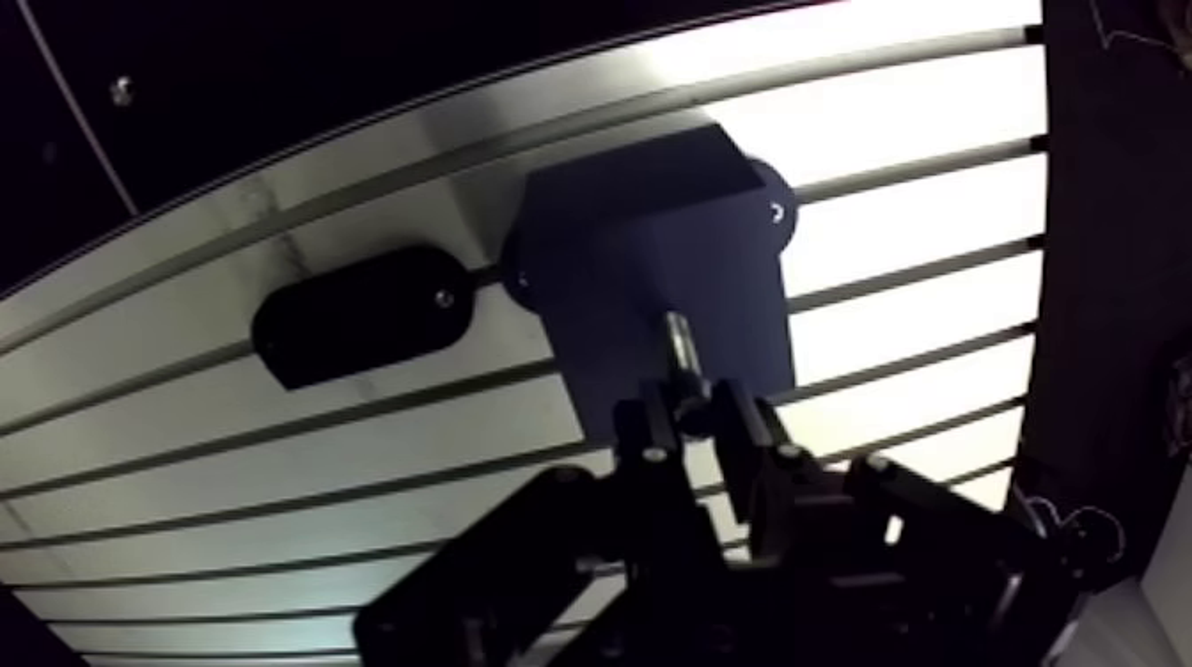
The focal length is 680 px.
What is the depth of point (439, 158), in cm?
25.2
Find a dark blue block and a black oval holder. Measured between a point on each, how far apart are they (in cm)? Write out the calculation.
Dark blue block: pixel (621, 231), depth ~ 19.0 cm
Black oval holder: pixel (355, 316), depth ~ 27.2 cm
Offset across the image ~ 10.5 cm
Depth offset = 27.2 - 19.0 = 8.2 cm
Straight-line distance = sqrt(offset across the image**2 + depth offset**2) = sqrt(10.5**2 + 8.2**2) = 13.3 cm
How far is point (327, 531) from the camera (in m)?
0.362
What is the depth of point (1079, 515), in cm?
183.6
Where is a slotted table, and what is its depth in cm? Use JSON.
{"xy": [886, 158], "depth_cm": 24.6}
